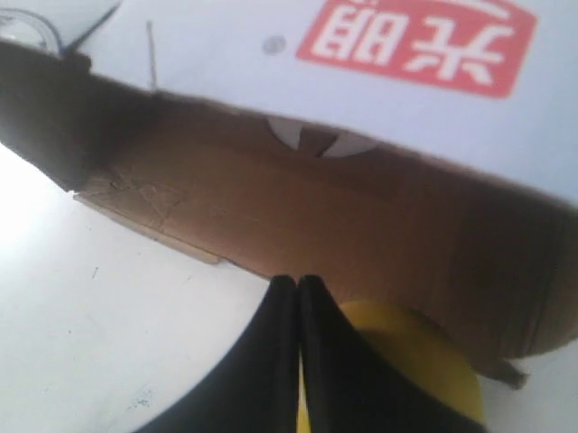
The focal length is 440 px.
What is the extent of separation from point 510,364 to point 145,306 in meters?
0.149

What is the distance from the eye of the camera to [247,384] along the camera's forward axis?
0.233ft

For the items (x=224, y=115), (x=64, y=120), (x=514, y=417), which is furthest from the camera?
(x=224, y=115)

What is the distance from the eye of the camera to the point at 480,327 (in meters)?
0.164

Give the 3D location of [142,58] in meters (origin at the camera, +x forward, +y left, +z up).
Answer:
(0.077, 0.025, 0.025)

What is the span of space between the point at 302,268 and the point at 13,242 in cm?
16.6

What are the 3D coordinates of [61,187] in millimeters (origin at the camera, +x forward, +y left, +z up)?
(236, 118, 10)

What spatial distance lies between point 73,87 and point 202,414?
19.2cm

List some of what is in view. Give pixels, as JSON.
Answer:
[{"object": "ball", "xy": [406, 362]}]

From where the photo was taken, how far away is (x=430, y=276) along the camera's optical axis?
0.177 meters

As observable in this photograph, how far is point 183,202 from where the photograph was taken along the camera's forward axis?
8.85 inches

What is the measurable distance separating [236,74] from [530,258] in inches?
5.72

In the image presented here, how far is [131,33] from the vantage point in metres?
0.080

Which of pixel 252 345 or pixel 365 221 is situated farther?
pixel 365 221

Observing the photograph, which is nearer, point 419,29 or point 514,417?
point 419,29

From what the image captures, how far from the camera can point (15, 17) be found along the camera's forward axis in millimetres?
88

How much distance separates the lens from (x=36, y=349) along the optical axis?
0.697 feet

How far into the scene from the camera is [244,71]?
0.228 feet
